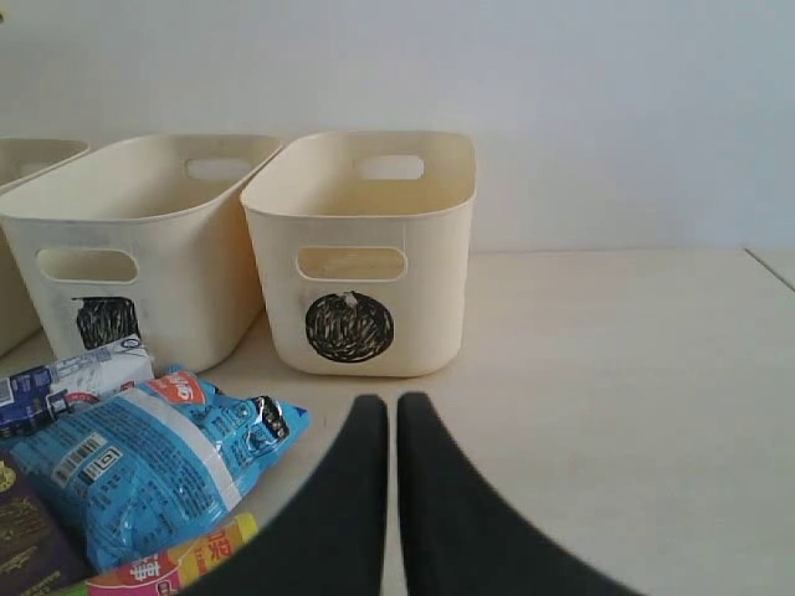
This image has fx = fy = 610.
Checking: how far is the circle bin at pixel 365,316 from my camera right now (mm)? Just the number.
454

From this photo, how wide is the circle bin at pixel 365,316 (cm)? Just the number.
15.5

